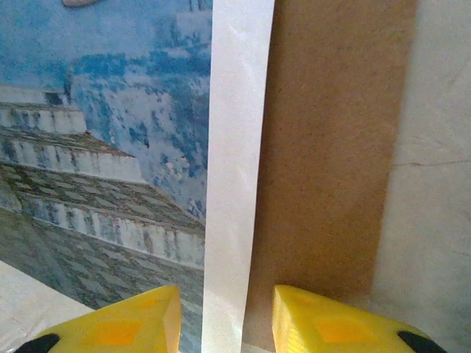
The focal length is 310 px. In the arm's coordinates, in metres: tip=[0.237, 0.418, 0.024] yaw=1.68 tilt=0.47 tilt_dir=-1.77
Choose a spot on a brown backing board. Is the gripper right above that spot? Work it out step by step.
Brown backing board: pixel (339, 52)
Where the gripper would land: (230, 292)
Offset right in the picture ≈ 0.026 m
Offset up in the picture ≈ 0.069 m
Picture right, in the arm's axes = (cos(yaw), sin(yaw)) = (cos(1.68), sin(1.68)) = (-0.109, 0.994)
Picture up, in the arm's axes = (-sin(yaw), cos(yaw)) = (-0.994, -0.109)
Move = offset right × picture right + offset up × picture up = 0.026 × (-0.109, 0.994) + 0.069 × (-0.994, -0.109) = (-0.071, 0.018) m
Target = tip + move = (0.237, 0.418) + (-0.071, 0.018) = (0.166, 0.436) m
Length of the move = √((-0.071)² + 0.018²) = 0.073 m
Lined up (within 0.02 m)? 0.073 ≥ 0.02, so no
